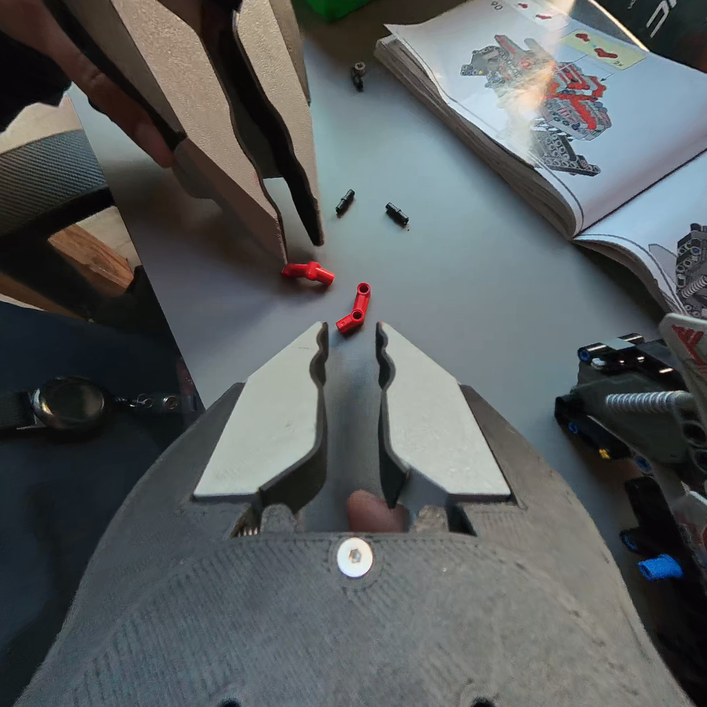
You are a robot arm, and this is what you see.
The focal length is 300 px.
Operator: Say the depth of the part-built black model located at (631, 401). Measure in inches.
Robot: 4.1 inches.
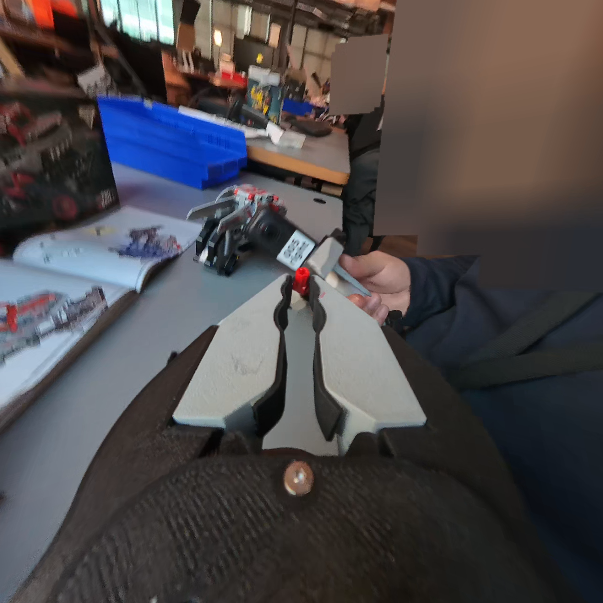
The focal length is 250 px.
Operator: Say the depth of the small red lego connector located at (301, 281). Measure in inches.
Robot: 5.4 inches.
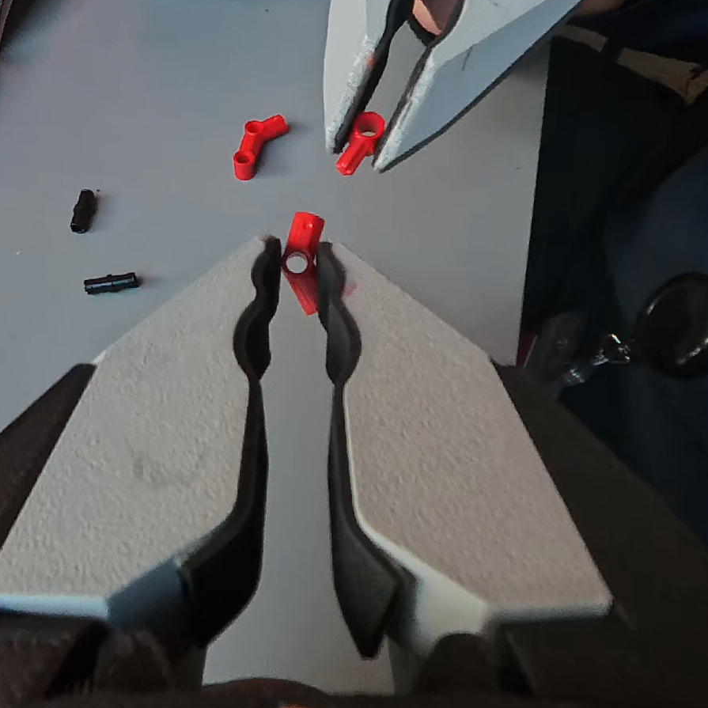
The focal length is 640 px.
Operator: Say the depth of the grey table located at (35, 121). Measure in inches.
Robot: 9.0 inches.
